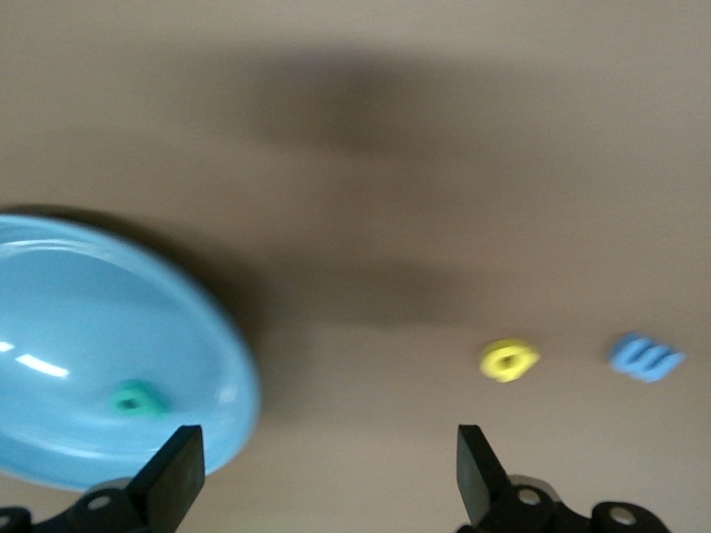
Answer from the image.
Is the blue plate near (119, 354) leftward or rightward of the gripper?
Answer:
left
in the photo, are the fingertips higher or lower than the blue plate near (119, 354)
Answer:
In the photo, the fingertips appear lower than the blue plate near (119, 354).
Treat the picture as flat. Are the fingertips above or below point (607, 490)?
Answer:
The fingertips appear above point (607, 490) in the picture.
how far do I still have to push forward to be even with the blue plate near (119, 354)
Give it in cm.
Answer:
Around 8.5 cm forward.
